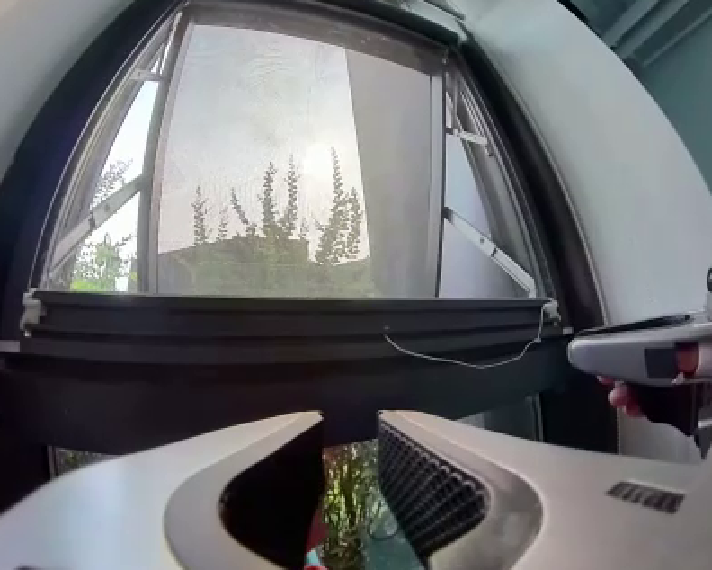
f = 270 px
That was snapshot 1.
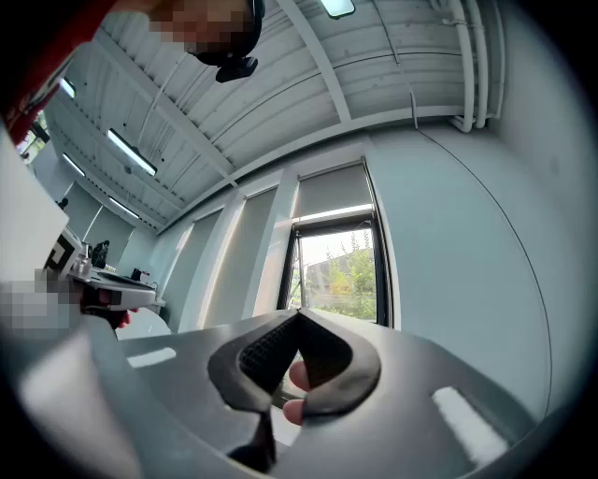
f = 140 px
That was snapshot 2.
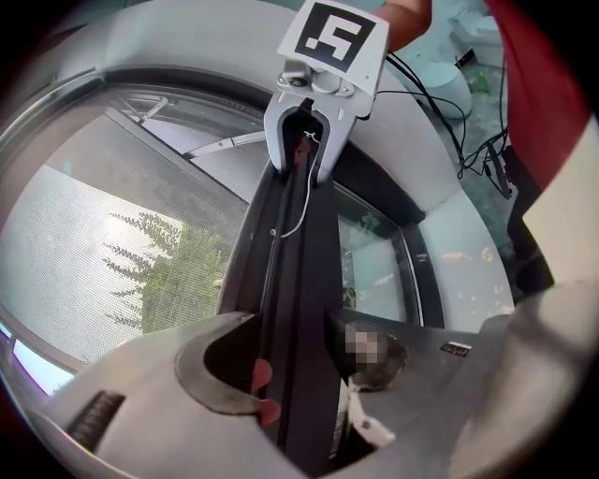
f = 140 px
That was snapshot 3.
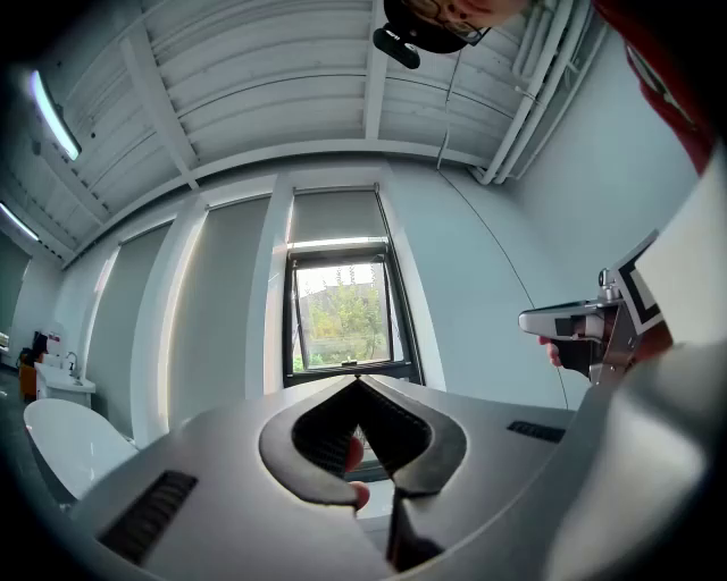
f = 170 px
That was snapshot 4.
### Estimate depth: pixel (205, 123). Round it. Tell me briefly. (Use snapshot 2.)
Maybe 132 cm.

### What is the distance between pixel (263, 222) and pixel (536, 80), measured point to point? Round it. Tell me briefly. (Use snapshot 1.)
It comes to 66 cm.

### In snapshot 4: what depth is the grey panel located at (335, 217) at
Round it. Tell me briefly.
Roughly 126 cm.

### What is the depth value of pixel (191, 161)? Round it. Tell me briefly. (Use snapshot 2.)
I'd estimate 183 cm.

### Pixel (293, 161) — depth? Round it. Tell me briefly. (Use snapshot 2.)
It's roughly 149 cm from the lens.

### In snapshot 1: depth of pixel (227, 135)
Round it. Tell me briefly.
The camera is 50 cm from pixel (227, 135).

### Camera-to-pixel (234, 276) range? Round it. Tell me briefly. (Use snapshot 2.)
132 cm or so.

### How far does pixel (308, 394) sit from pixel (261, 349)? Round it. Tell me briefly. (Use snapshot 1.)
roughly 6 cm

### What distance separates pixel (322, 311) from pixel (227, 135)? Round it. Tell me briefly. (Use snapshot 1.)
~49 cm

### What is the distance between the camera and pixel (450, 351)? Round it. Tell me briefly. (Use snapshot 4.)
I'd estimate 69 cm.

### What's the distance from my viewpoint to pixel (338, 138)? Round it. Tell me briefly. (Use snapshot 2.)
I'd estimate 133 cm.

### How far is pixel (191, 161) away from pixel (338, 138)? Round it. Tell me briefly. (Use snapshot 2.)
Estimated: 225 cm.

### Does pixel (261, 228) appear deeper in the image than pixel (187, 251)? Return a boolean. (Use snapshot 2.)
false

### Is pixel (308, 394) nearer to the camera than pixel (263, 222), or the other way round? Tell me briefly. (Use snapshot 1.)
The nearer one is pixel (308, 394).

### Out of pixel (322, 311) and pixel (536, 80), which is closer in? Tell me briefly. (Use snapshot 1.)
Pixel (322, 311) is in front.

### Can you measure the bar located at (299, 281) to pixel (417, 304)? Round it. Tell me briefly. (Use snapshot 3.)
Close to 63 cm.

